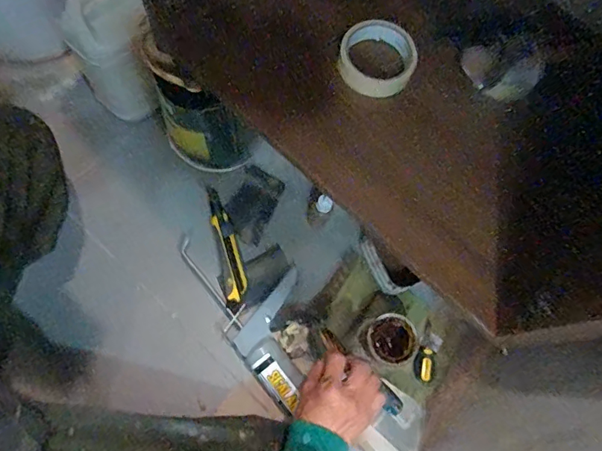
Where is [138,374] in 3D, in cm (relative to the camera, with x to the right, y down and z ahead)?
(-23.9, 22.0, 69.0)

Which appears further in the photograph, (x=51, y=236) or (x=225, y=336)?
(x=225, y=336)

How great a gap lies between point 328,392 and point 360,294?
0.779 feet

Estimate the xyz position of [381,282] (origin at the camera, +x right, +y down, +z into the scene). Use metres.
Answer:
(0.125, 0.089, 0.725)

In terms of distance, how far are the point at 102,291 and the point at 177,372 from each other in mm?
166

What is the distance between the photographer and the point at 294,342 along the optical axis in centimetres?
68.1

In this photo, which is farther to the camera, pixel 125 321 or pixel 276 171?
pixel 276 171

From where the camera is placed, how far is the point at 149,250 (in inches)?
28.86

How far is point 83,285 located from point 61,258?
0.179 ft

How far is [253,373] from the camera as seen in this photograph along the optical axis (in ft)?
2.177

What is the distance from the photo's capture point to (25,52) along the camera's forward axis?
0.787 meters

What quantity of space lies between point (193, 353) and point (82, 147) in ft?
1.261

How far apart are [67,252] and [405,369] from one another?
550mm

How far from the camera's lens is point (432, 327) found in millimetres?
733

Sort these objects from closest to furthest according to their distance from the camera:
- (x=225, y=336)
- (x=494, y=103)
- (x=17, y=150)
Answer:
(x=17, y=150) < (x=494, y=103) < (x=225, y=336)

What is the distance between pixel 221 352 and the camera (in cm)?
69.6

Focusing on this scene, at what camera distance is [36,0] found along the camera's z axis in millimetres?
717

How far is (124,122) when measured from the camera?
0.791 meters

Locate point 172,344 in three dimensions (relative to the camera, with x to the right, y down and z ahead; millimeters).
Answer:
(-193, 179, 701)

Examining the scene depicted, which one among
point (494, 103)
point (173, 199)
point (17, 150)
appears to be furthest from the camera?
point (173, 199)

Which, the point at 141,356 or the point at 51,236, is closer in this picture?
the point at 51,236

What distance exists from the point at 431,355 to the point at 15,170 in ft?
2.009

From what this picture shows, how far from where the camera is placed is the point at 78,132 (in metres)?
0.776
